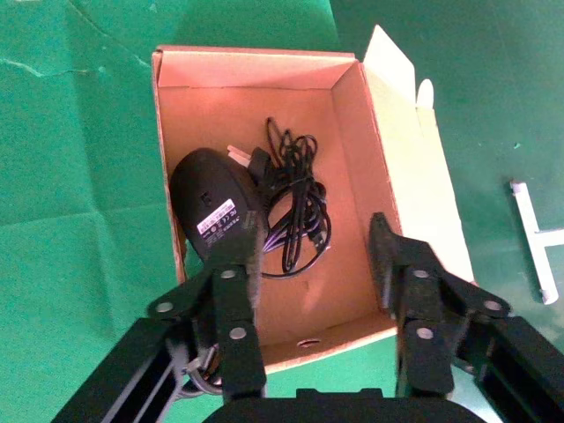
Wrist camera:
Tell me if pixel [97, 185] is beyond 5.7 inches from the camera. Answer in JSON. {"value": true}
Tell me the distance from the camera to pixel [219, 101]. Give it in inches. No need to be exact. Answer in JSON. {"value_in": 14}
i need the depth for pixel [97, 305]
Give it in inches. No need to be exact. Answer in JSON. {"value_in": 11}
what depth is pixel [352, 404] at
Give it in inches. No need to be exact. Answer in JSON. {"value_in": 3}
Depth-wise, which is further back, pixel [175, 283] or pixel [170, 30]? Answer in JSON. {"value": "pixel [170, 30]"}
Give me the range from the camera to pixel [119, 124]. Give it in inches. No need to be exact. Answer in JSON. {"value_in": 12}
